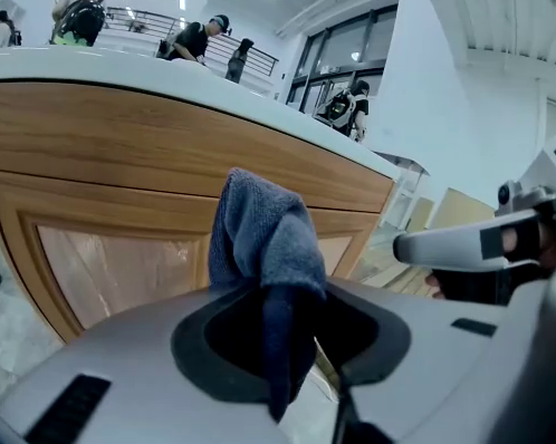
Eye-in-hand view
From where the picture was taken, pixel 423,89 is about 141.3 centimeters away.
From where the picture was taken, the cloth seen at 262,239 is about 9.2 centimeters away.
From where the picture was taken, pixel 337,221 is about 25.2 centimeters away.
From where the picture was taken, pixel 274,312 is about 8.0 centimeters away.
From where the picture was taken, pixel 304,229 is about 9.8 centimeters away.
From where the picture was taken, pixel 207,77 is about 9.2 centimeters away.
